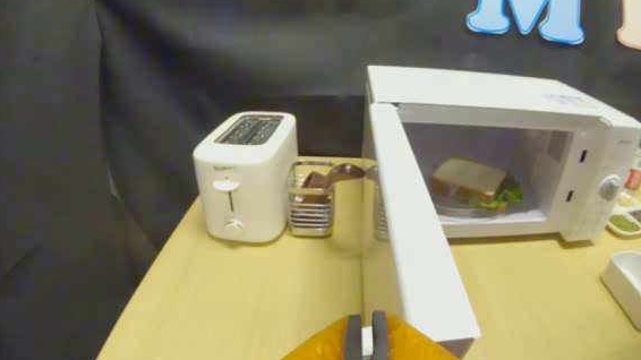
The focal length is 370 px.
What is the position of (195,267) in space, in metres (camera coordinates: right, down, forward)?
(-0.196, 0.155, 0.526)

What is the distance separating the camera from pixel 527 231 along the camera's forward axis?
0.557 metres

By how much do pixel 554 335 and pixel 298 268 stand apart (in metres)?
0.387

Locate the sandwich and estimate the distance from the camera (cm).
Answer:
(470, 182), 61.0 cm

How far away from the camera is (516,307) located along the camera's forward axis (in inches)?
16.65

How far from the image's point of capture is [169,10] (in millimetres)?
680

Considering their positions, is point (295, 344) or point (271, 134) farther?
point (271, 134)

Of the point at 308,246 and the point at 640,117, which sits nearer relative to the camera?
the point at 308,246

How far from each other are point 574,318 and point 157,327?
1.855ft

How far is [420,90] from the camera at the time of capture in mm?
505

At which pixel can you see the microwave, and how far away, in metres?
[520,148], 0.642 metres

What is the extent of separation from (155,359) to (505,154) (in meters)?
0.721

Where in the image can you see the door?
(417, 239)

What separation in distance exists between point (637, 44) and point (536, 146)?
63.9cm

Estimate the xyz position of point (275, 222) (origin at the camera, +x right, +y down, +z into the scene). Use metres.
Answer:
(-0.073, 0.078, 0.581)

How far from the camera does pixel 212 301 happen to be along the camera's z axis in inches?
18.19

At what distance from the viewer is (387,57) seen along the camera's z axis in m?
0.772

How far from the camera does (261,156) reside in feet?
1.697

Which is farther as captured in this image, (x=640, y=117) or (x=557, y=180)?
(x=640, y=117)

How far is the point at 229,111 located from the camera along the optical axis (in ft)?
2.695
